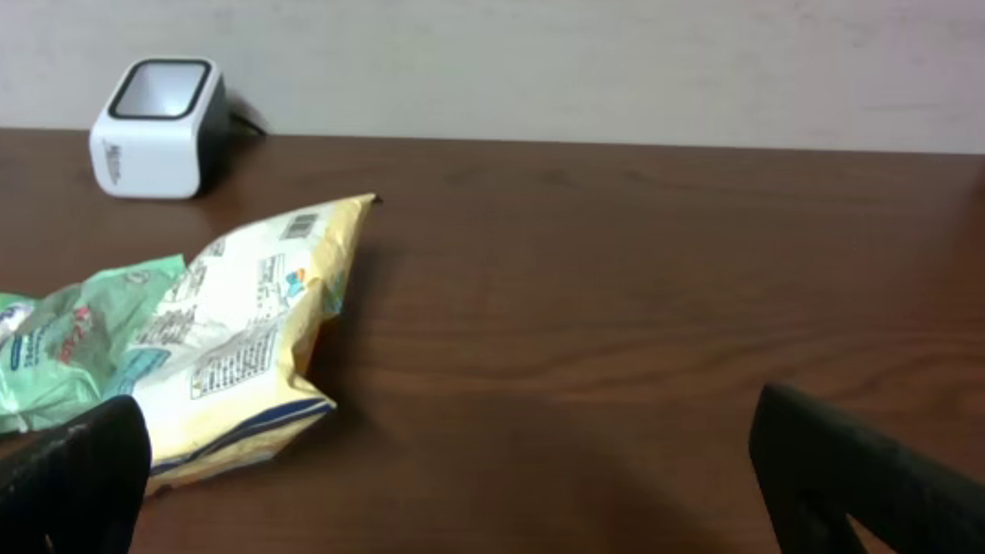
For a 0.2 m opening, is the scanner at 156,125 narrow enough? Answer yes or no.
Yes.

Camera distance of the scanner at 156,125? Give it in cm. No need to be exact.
47 cm.

